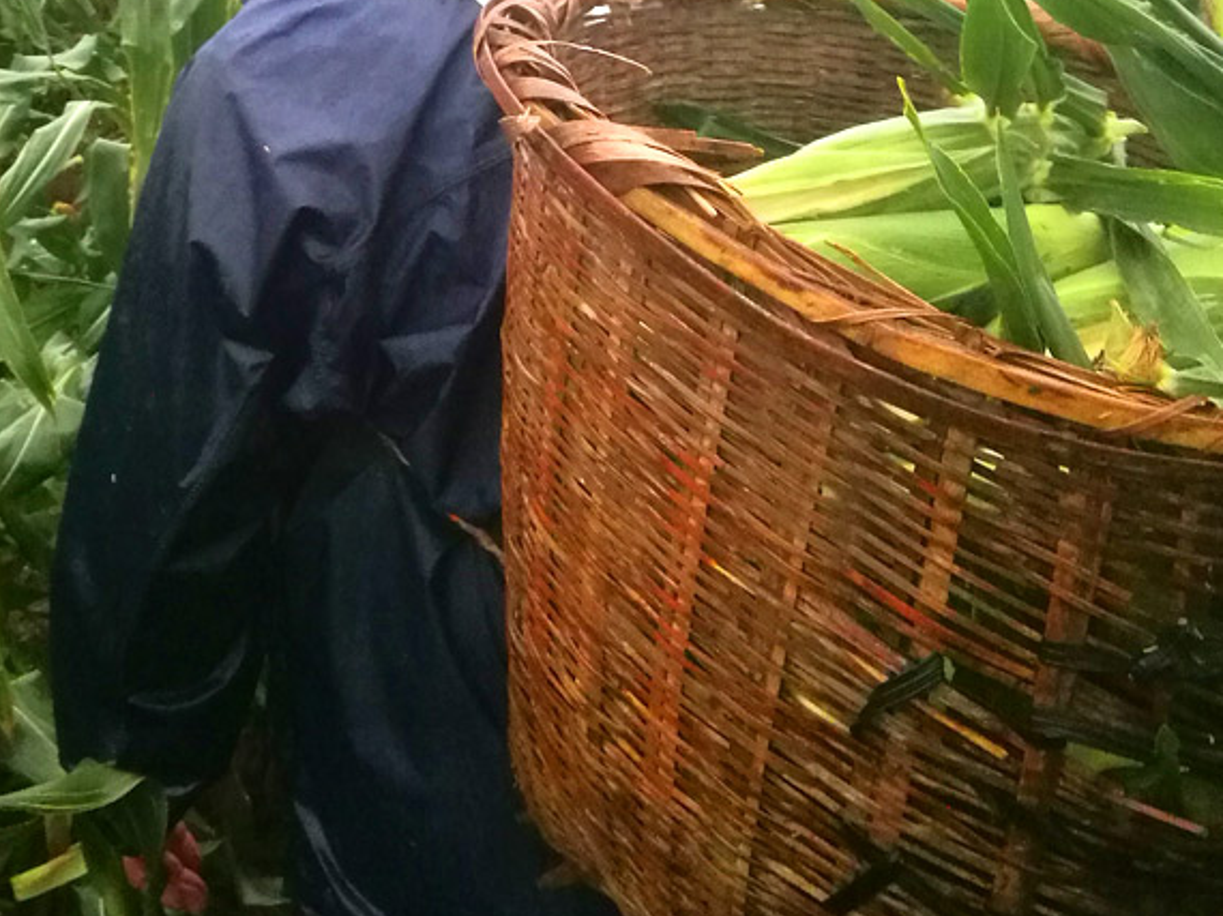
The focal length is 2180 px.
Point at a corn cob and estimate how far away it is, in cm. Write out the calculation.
Position in the image: (947, 247)
Endpoints: (784, 234), (1106, 247)
Apparent span = √((1106 - 784)² + (247 - 234)²) = 322 px
True span ≈ 16.9 cm
Depth = focal length · true span / apparent span = 2180 · 16.9 / 322 = 114.4 cm
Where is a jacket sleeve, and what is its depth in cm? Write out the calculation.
Position in the image: (192, 434)
Endpoints: (134, 769), (224, 35)
Apparent span = √((224 - 134)² + (769 - 35)²) = 739 px
True span ≈ 49.1 cm
Depth = focal length · true span / apparent span = 2180 · 49.1 / 739 = 144.8 cm
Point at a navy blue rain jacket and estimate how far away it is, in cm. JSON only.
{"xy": [335, 494], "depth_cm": 150.0}
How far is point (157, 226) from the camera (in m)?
1.420
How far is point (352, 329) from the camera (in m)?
1.396
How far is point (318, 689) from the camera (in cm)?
155.7
